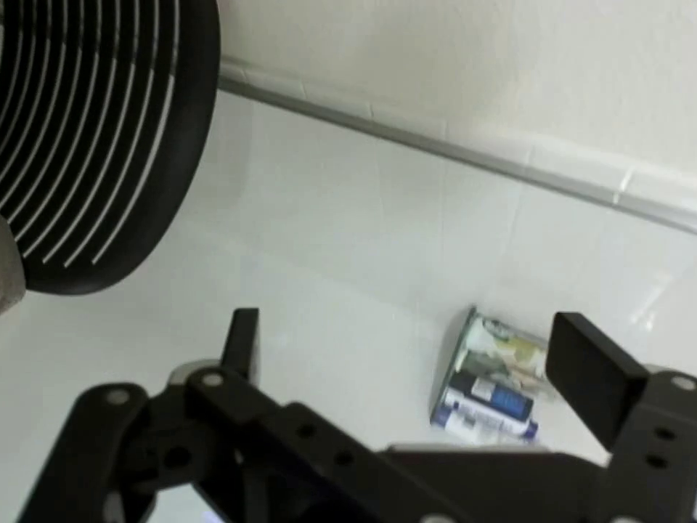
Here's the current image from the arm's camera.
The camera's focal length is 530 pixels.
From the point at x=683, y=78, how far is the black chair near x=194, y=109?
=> Roughly 50.3 cm
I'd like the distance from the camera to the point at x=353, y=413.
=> Roughly 129.0 cm
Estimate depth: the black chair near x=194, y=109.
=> Roughly 62.2 cm
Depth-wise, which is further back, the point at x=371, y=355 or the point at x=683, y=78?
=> The point at x=371, y=355
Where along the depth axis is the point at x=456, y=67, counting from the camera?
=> Roughly 62.7 cm
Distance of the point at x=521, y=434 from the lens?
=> Roughly 112.7 cm
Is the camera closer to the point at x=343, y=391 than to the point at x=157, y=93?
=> Nope
